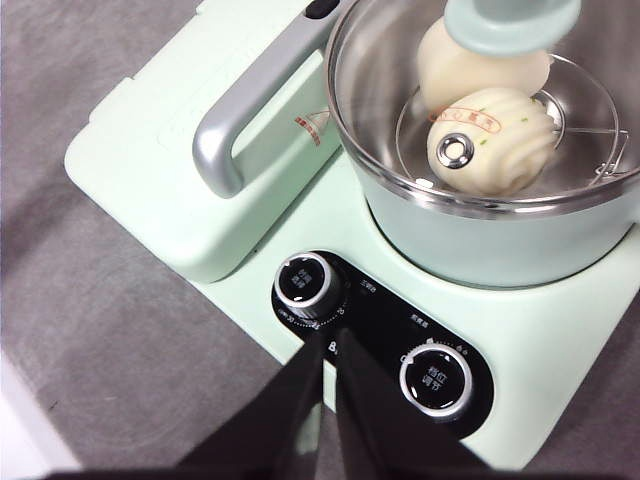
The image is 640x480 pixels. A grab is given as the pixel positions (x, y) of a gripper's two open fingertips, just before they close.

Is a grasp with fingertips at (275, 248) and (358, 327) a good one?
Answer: Yes

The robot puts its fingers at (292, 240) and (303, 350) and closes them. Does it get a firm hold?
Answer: Yes

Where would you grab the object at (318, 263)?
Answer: [[276, 309], [348, 265]]

